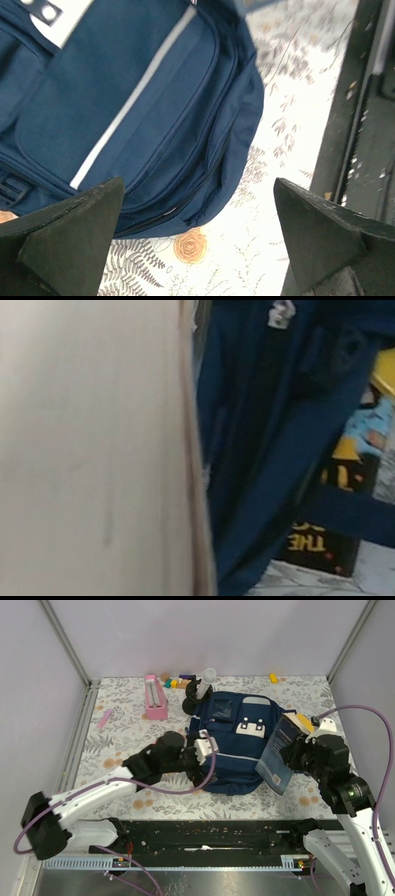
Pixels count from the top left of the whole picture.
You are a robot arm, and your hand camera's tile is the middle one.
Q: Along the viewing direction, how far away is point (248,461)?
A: Roughly 325 mm.
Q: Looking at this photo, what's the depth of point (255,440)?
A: I'd say 327 mm.
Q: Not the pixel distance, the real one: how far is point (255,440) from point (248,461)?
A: Best guess: 11 mm.
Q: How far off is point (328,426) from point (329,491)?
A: Roughly 50 mm in a straight line.
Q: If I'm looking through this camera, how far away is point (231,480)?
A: Depth: 322 mm.
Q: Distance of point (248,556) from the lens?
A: I'd say 326 mm.
